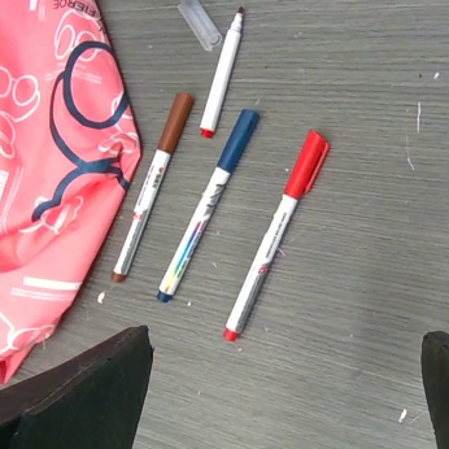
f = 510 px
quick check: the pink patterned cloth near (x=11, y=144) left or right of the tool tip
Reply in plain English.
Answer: To line up with the pink patterned cloth near (x=11, y=144), the gripper must shift left.
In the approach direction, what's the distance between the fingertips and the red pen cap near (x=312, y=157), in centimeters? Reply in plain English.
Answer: Along the gripper's pointing direction, the red pen cap near (x=312, y=157) lies ahead of the fingertips by 16.9 centimeters.
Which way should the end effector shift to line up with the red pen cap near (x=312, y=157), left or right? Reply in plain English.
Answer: To line up with the red pen cap near (x=312, y=157), the gripper must shift right.
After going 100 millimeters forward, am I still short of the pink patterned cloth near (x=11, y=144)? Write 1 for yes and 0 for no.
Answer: 1
